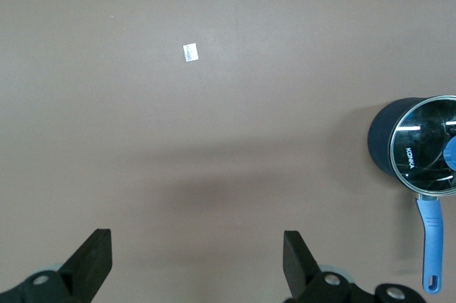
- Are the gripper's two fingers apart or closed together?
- The two fingers are apart, with a wide gap between them.
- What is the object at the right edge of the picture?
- A dark blue saucepan with a lid
- Along the direction of approach, how far does the small white tag at <191, 53> lie ahead of the tips?
- 39.6 centimeters
- How far left/right must the TCP travel to sit in line with the small white tag at <191, 53>?
- 3.8 centimeters left
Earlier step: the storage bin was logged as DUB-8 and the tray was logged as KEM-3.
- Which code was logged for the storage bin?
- The storage bin was logged as DUB-8.
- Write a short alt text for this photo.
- Lidded blue pan and small white tag on a plain surface, seen past gripper fingers
